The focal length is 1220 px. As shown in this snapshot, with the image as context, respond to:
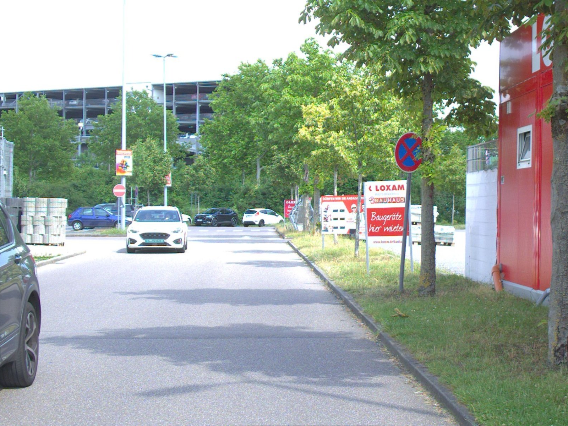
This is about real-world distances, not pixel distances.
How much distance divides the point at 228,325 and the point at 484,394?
6.75 meters

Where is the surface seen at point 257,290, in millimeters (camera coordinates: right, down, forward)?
(-475, 1354, 21427)

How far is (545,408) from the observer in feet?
26.5

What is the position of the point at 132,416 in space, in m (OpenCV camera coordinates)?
(-1.09, 1.46, 8.81)

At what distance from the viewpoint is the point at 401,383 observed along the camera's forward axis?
34.4ft

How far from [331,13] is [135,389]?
8.02m

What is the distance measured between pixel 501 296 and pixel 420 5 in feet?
13.2

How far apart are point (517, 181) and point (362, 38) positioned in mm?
2984

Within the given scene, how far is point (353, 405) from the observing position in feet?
30.5

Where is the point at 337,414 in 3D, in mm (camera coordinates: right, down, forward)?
(394, 1469, 8953)

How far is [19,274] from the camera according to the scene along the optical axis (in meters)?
9.62

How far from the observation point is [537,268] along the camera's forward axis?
51.7ft

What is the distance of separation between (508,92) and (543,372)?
352 inches

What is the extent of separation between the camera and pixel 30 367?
10.2 m

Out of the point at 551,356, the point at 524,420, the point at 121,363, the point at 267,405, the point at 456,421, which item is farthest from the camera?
the point at 121,363

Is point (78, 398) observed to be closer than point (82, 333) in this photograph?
Yes

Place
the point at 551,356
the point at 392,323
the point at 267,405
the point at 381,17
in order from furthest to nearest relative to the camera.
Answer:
the point at 381,17 → the point at 392,323 → the point at 551,356 → the point at 267,405

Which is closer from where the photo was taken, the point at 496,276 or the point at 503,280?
the point at 503,280

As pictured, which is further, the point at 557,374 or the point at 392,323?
the point at 392,323

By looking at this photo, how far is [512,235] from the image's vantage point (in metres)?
17.2

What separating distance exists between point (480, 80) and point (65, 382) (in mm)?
9755

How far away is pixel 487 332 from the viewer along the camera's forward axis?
12.5 metres

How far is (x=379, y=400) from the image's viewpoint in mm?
9522
